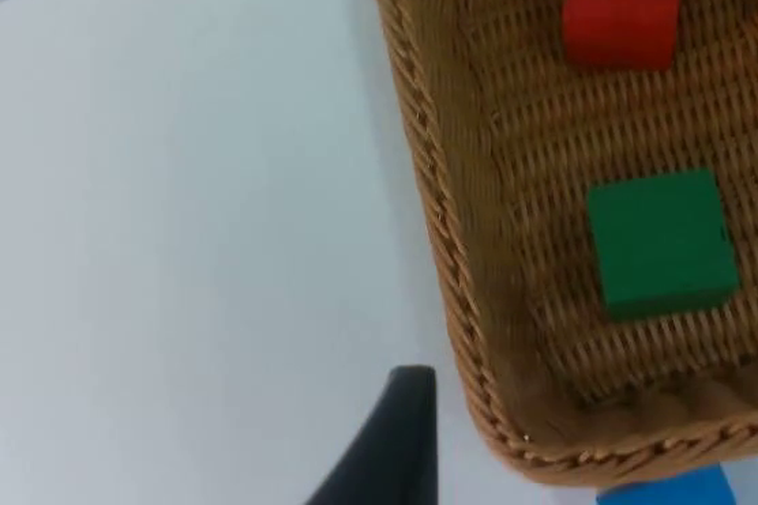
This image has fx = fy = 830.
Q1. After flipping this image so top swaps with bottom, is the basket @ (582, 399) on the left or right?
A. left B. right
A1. B

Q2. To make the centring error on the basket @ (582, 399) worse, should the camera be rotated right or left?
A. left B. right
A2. A

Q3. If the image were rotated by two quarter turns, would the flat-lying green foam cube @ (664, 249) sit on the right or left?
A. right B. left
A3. B

